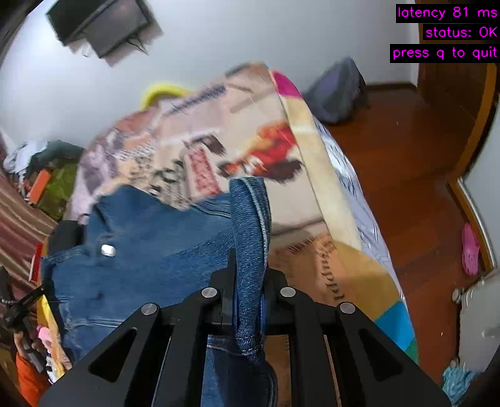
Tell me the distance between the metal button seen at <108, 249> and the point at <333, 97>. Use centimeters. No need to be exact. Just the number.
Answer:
122
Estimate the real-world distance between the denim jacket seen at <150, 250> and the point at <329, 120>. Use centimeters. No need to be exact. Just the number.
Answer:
116
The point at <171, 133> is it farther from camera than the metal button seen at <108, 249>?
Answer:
Yep
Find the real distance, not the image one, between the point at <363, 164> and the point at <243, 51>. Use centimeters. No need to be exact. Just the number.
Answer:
96
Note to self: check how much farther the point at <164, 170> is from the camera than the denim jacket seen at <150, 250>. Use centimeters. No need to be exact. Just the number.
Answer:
22
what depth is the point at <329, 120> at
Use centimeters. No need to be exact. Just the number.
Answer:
99
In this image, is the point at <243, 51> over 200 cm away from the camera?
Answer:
Nope
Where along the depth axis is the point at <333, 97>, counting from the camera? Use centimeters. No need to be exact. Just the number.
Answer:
91
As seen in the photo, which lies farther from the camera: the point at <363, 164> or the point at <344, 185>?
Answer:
point at <363, 164>
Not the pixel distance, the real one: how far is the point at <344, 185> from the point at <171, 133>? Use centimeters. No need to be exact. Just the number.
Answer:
44
